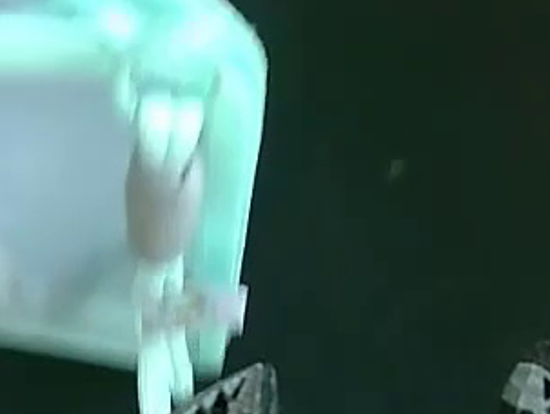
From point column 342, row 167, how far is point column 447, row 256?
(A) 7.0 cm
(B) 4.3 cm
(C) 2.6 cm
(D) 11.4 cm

(A)

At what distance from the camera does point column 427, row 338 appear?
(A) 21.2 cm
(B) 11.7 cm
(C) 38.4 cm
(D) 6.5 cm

(C)

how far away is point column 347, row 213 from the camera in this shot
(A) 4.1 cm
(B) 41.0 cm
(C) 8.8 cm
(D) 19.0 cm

(B)

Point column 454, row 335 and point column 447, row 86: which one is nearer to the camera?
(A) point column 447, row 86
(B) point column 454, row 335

(B)

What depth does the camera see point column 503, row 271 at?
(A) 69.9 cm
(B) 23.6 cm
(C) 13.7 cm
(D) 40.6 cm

(D)

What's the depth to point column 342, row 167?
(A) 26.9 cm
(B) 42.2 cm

(B)

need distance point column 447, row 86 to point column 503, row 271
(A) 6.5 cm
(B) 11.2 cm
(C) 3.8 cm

(B)

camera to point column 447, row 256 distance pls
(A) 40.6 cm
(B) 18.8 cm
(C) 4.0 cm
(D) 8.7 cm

(A)

